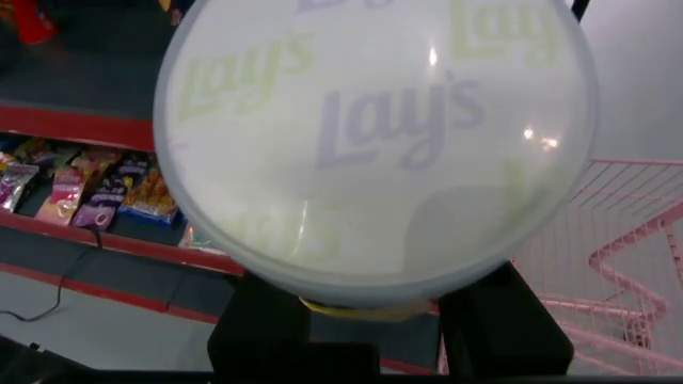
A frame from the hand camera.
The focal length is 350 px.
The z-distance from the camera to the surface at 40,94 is 52.4 centimeters.
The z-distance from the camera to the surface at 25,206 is 94.5 centimeters.
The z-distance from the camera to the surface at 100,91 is 51.2 centimeters.
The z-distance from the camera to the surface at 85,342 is 120.0 centimeters.
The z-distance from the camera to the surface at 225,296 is 115.7 centimeters.
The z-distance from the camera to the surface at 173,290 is 119.3 centimeters.
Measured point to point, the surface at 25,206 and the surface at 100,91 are 67.7 centimeters apart.
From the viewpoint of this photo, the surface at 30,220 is 91.8 centimeters away.
